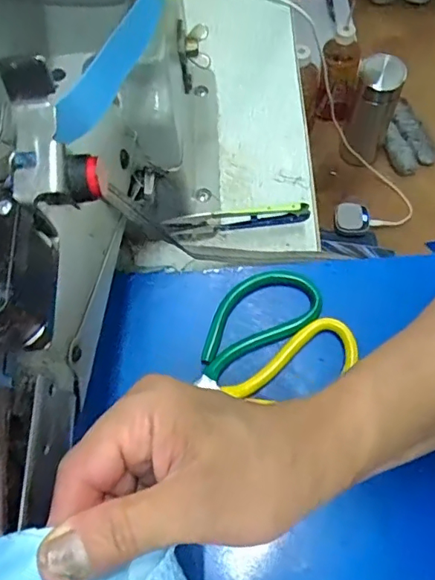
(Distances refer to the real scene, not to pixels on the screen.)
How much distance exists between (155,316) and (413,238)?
0.621 metres

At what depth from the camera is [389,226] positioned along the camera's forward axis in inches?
34.19

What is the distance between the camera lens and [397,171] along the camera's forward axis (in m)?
0.911

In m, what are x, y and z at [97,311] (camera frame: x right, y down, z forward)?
(-0.068, 0.012, 0.292)

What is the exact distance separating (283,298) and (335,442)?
7.45 inches

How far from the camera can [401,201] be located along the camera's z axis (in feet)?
2.954

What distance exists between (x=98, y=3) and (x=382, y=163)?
0.742 m

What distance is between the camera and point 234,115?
0.485 meters

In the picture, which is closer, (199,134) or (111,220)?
(111,220)

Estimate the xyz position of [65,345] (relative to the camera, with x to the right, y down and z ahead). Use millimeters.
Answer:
(-75, 27, 255)

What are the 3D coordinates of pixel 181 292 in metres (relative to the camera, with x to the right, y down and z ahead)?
(-0.028, 0.002, 0.400)

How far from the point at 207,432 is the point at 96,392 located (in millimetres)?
192

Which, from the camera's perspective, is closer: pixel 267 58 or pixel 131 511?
pixel 131 511

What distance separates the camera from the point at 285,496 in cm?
20.3

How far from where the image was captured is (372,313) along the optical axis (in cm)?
37.6

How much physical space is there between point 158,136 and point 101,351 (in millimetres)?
165

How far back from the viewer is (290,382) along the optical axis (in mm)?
381

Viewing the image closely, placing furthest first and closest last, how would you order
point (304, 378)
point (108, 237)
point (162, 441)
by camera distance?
point (304, 378), point (108, 237), point (162, 441)

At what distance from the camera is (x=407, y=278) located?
387 millimetres

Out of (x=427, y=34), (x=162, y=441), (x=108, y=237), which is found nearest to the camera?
(x=162, y=441)

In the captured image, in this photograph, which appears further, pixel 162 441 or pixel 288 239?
pixel 288 239

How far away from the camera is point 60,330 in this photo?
25.3cm

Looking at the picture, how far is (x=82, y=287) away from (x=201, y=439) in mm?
111
